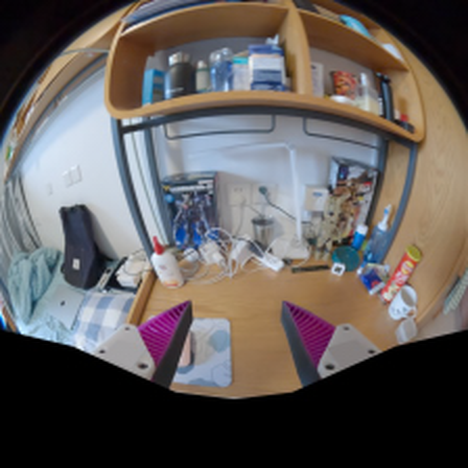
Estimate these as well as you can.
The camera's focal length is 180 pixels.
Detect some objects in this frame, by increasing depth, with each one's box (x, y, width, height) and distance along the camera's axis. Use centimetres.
patterned mouse pad: [173, 318, 59, 69], 37.9 cm
white bottle with red cap: [150, 236, 34, 52], 53.3 cm
clear blue bottle: [364, 205, 27, 58], 58.1 cm
blue robot model box: [161, 171, 58, 78], 61.5 cm
white power strip: [257, 253, 27, 19], 63.1 cm
white desk lamp: [188, 142, 121, 117], 69.3 cm

